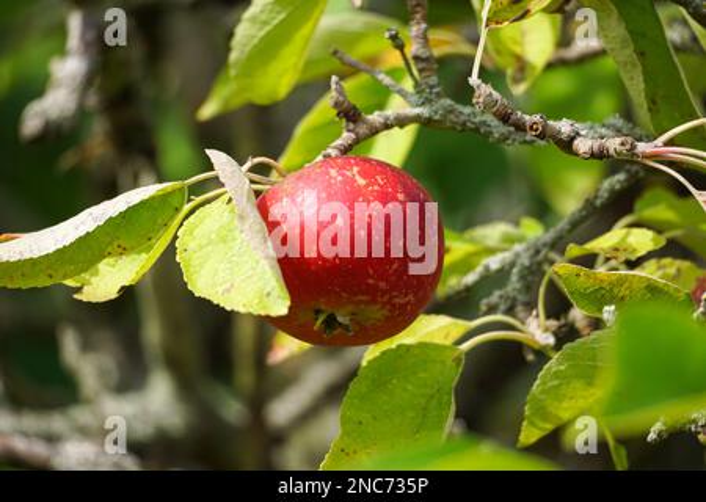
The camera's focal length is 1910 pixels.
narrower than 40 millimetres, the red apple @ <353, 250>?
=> No.
